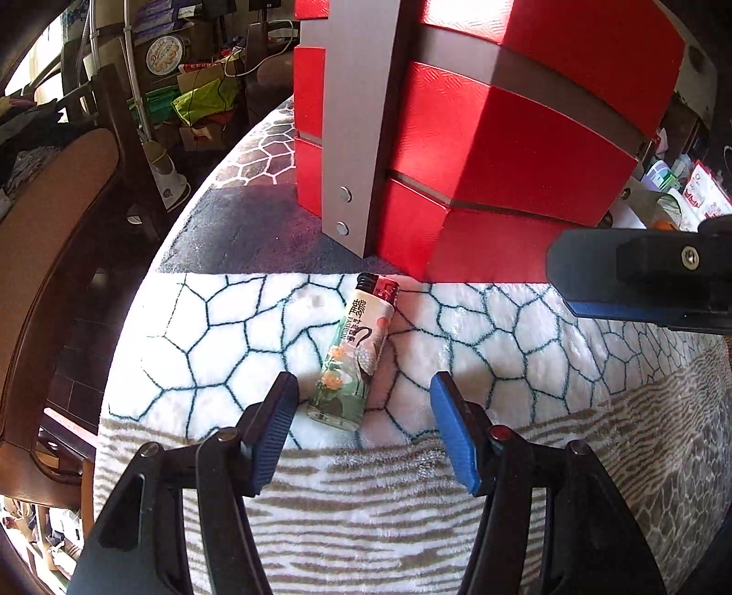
The lighter located at (x=354, y=352) is how far from the camera in cm? Leave out the unit.

12.4

Distance of the spot at pixel (x=202, y=362) from the lens in cm? Leave out the unit.

12.3

I want to know how far the tall stacked red gift box located at (x=503, y=160) is from the camera. Report lengths in cm. Leave out the unit.

9.6

